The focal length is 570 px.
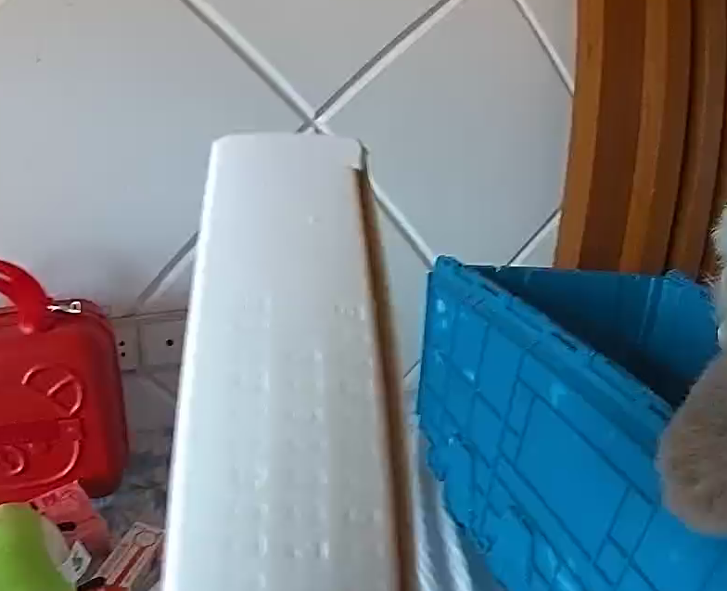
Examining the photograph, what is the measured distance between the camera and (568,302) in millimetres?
693

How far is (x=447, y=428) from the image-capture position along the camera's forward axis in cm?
58.8

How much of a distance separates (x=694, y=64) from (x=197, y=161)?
35.09 inches

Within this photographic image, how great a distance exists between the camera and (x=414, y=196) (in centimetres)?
86.3

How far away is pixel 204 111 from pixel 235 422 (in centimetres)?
68.4

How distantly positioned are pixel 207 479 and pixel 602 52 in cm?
93.2

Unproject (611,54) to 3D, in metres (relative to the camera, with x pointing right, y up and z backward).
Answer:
(0.409, 0.404, -0.807)

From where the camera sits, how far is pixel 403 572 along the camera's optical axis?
0.240 ft

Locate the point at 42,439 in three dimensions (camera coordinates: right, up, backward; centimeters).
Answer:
(-34.8, -14.7, -53.4)

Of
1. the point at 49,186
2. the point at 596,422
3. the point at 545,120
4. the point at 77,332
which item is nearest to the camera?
the point at 596,422

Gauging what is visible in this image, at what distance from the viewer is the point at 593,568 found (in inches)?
13.87

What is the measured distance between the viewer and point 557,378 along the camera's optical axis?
412 millimetres

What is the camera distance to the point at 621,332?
74.1 cm

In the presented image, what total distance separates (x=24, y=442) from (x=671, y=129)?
1065 mm

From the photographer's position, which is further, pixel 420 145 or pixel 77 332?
pixel 420 145

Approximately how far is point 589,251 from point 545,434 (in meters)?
0.576

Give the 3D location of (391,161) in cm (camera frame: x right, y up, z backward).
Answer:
(4.5, 19.8, -83.0)

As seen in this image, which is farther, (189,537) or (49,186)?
(49,186)

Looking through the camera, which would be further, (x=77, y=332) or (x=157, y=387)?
(x=157, y=387)

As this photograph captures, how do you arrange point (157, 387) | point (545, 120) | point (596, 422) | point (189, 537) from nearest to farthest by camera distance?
point (189, 537)
point (596, 422)
point (157, 387)
point (545, 120)

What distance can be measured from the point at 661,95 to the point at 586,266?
1.098ft

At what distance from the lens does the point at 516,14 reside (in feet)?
2.768

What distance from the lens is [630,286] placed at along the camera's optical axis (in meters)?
0.727
